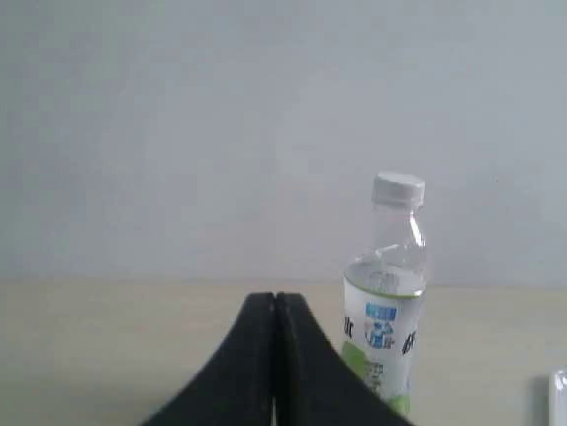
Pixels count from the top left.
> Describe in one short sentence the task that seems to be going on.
The gripper seems to be approaching a plastic bottle on a table, perhaps to pick it up.
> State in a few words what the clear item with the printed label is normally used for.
Holding a drink.
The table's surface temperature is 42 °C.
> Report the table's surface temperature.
42 °C
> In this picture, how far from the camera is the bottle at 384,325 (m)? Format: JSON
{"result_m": 0.387}
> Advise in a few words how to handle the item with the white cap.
Grip gently around its middle, keeping it upright.
